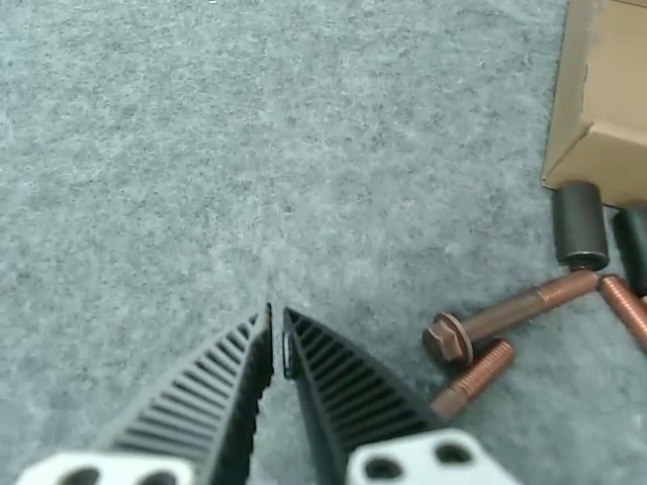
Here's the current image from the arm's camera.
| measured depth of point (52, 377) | 161 mm |
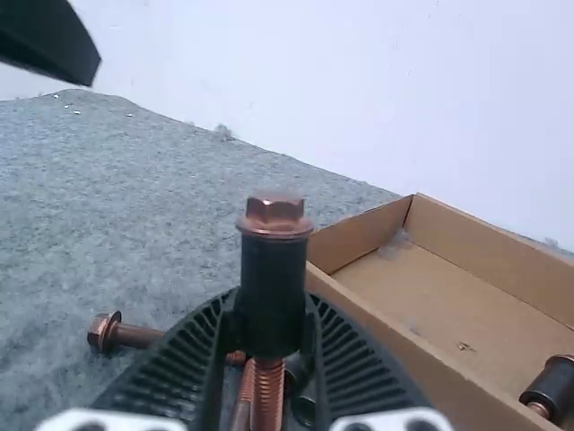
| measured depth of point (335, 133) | 495 mm |
